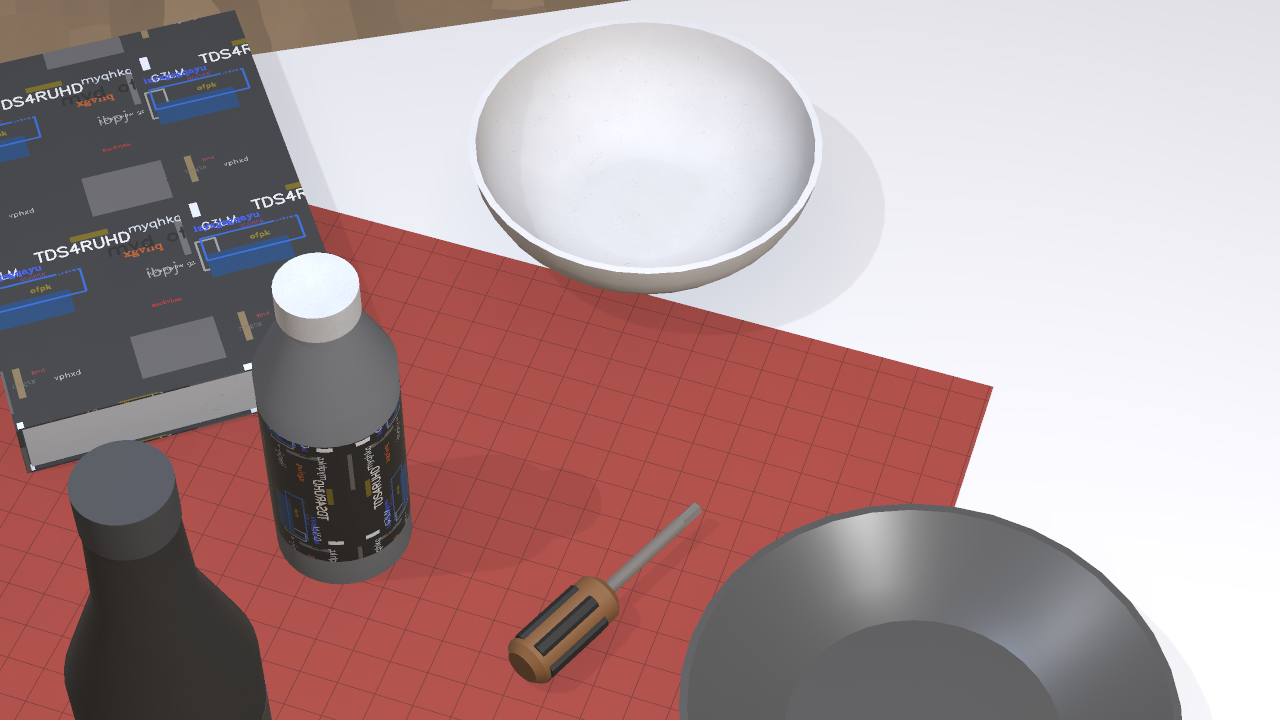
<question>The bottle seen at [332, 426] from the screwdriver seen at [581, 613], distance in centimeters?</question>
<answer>11.9 centimetres</answer>
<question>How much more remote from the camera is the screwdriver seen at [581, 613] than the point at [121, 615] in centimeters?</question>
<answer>20.1 centimetres</answer>
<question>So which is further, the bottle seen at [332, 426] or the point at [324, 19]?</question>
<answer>The point at [324, 19]</answer>
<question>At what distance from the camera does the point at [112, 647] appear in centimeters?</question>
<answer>78.1 centimetres</answer>
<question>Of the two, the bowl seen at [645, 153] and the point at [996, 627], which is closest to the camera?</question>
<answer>The point at [996, 627]</answer>
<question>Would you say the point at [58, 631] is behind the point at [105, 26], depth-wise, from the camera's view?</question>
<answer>No</answer>
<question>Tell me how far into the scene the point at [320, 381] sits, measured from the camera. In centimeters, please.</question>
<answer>91.8 centimetres</answer>
